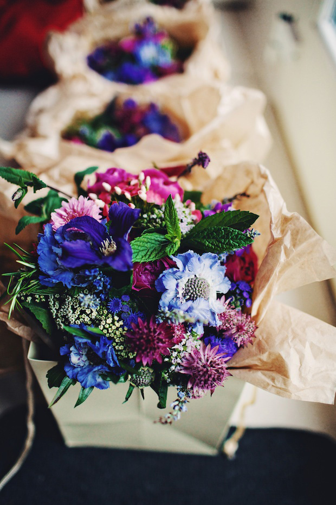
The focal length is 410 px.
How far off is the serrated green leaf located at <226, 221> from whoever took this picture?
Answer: approx. 338 millimeters
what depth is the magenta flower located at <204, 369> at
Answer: approx. 313 millimeters
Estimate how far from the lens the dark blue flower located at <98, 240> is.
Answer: approx. 306 millimeters
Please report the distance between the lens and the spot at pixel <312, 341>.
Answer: approx. 355 millimeters
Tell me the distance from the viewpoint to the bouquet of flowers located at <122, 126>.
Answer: approx. 646 millimeters
